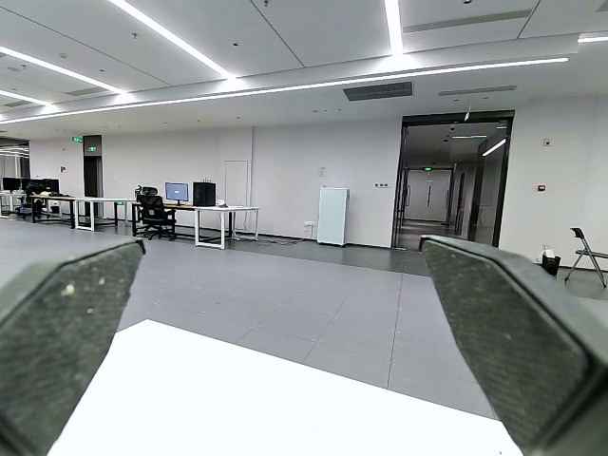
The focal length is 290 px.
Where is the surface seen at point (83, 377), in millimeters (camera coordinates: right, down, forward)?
(-54, 36, 73)

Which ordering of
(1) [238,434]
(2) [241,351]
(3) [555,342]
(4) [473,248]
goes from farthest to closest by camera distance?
(2) [241,351] > (1) [238,434] > (4) [473,248] > (3) [555,342]

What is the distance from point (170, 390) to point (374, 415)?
27.3cm

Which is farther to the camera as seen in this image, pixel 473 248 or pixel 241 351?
pixel 241 351

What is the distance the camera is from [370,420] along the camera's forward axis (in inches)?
14.07

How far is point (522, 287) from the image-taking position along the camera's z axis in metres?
0.060

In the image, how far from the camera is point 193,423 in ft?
1.133

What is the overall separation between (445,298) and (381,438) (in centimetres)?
33.2

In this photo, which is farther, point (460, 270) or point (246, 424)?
point (246, 424)

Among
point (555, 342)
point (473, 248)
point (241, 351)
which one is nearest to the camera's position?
point (555, 342)

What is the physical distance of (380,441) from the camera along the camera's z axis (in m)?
0.328

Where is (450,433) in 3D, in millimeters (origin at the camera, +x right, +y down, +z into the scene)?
(183, 234, 341)

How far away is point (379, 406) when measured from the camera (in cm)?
38.1

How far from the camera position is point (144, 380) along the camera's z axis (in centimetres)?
41.5

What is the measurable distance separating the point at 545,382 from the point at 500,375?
1.1 centimetres

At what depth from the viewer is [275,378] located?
427mm

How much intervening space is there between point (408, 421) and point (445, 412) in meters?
0.055

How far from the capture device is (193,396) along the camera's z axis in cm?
38.7

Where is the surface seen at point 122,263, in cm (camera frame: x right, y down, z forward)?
(-5.0, 0.8, 8.3)

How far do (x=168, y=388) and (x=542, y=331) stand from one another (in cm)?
45.6

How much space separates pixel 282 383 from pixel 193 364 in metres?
0.148

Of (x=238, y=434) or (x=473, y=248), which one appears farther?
(x=238, y=434)

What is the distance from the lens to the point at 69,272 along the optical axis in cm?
6.5
